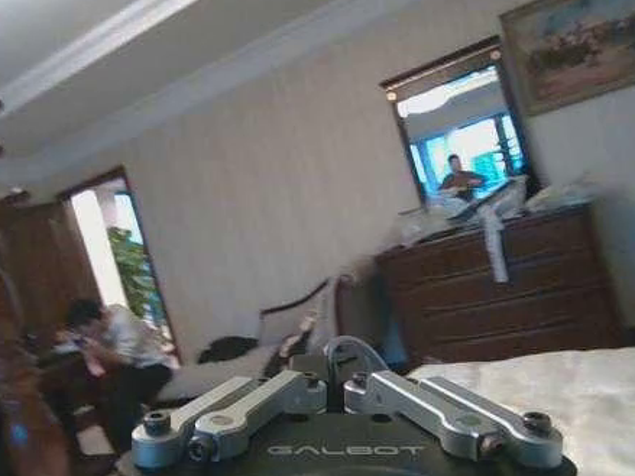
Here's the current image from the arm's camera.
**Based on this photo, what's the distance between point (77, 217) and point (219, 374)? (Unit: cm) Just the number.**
237.8

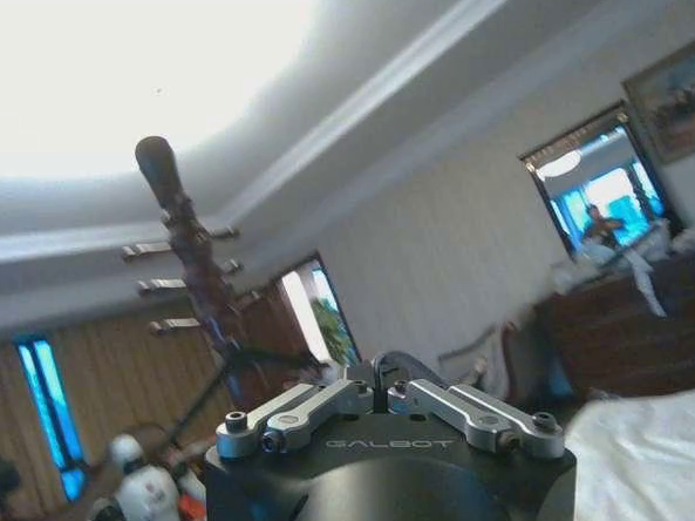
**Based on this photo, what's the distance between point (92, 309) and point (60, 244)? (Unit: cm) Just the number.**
120.0

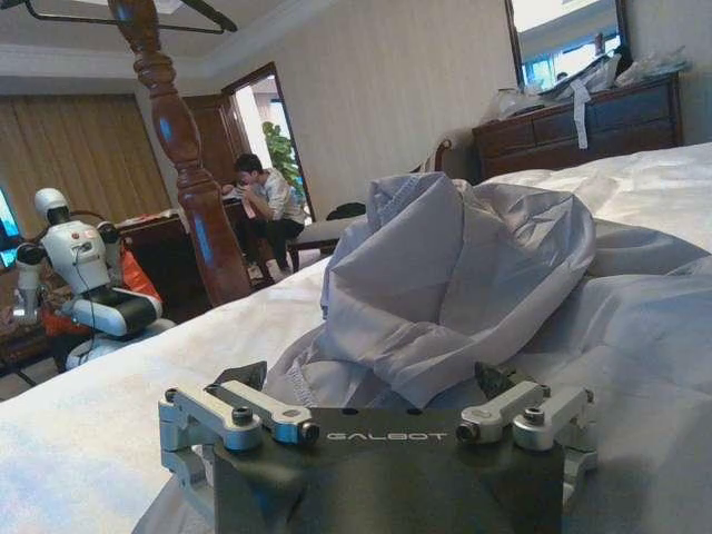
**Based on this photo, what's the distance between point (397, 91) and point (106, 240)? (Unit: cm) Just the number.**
262.6

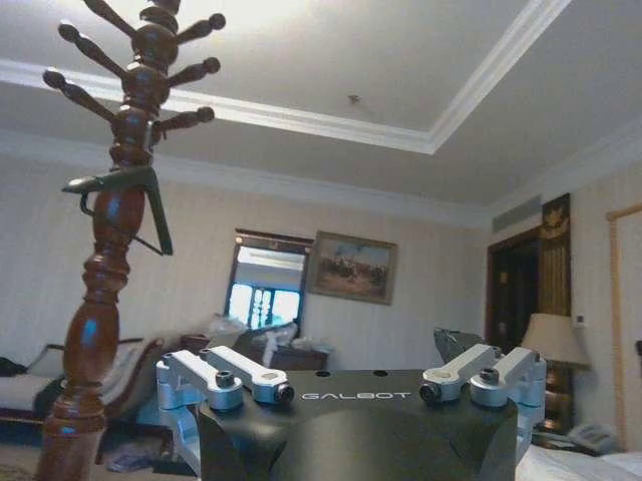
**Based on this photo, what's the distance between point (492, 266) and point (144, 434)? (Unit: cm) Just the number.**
349.4

